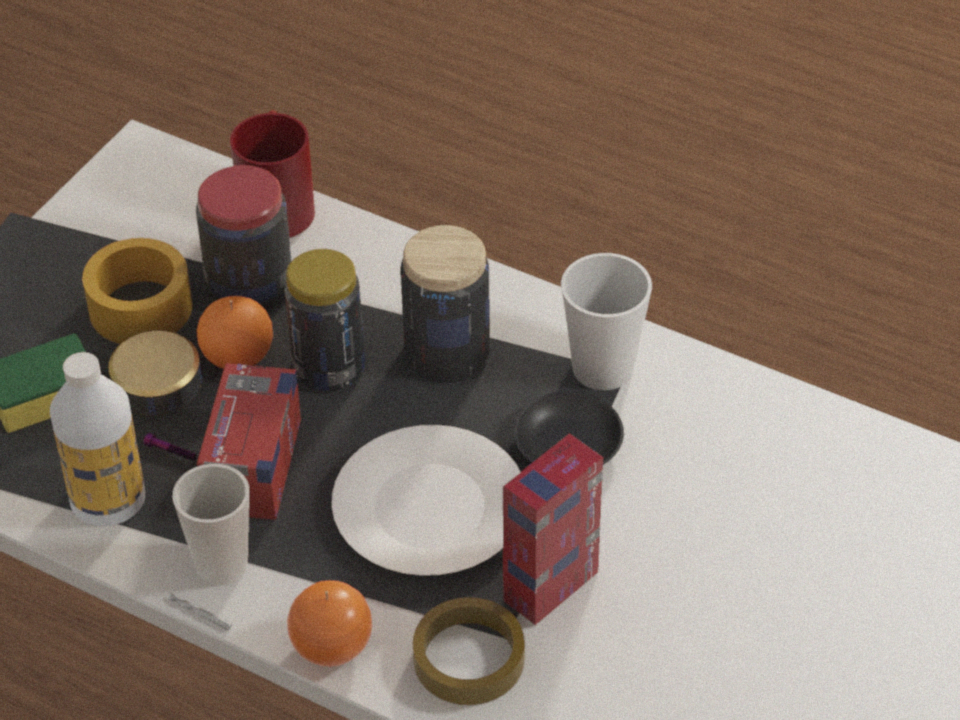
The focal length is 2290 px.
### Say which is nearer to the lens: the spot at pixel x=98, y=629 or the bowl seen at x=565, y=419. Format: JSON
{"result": "bowl seen at x=565, y=419"}

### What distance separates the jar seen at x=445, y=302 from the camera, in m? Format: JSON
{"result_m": 2.10}

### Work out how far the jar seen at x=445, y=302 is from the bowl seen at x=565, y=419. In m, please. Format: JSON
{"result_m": 0.16}

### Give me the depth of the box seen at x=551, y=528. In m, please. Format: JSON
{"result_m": 1.91}

